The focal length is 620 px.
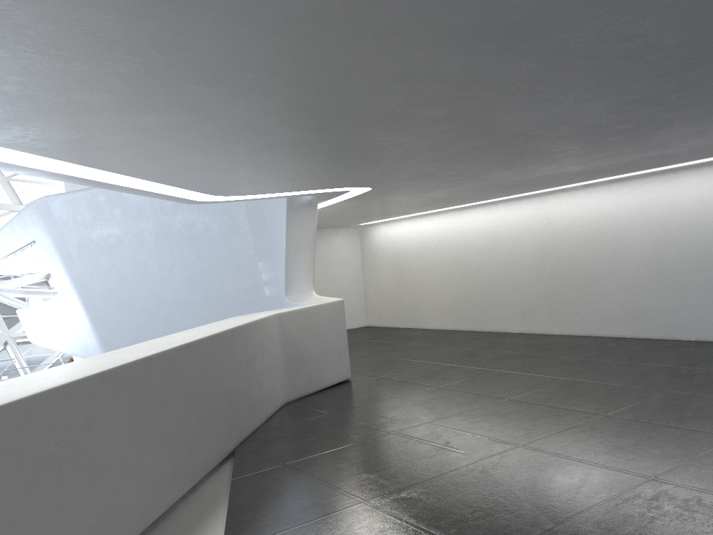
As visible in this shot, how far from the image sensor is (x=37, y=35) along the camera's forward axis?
335cm

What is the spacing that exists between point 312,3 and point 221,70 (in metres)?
1.11

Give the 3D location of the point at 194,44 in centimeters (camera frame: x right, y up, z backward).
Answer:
(-98, 134, -373)

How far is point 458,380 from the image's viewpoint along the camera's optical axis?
12.0m

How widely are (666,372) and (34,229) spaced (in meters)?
21.7

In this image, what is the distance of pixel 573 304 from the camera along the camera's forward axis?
53.4 ft

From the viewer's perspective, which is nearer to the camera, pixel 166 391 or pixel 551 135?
pixel 166 391

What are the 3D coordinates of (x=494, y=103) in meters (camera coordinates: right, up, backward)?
(1.40, 1.67, -6.30)

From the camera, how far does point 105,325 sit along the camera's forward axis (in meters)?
20.2

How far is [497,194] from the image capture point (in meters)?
15.8

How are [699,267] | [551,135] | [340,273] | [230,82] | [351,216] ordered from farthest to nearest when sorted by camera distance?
[340,273], [351,216], [699,267], [551,135], [230,82]

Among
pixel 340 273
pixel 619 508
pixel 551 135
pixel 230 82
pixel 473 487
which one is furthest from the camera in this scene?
pixel 340 273

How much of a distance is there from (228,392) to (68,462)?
11.8ft

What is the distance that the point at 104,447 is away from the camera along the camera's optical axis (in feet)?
18.4

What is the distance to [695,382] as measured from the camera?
10001 mm

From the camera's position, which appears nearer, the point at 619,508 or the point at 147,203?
the point at 619,508

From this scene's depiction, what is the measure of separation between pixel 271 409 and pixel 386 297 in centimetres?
1254

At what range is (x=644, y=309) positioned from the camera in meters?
14.7

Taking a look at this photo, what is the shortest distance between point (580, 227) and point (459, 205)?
3.68 m

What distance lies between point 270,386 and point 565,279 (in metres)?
9.31

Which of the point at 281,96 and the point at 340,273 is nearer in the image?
the point at 281,96

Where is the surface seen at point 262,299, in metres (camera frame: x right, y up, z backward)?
(-2.57, -0.89, -16.96)

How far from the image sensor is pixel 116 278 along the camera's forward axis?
19.8 meters
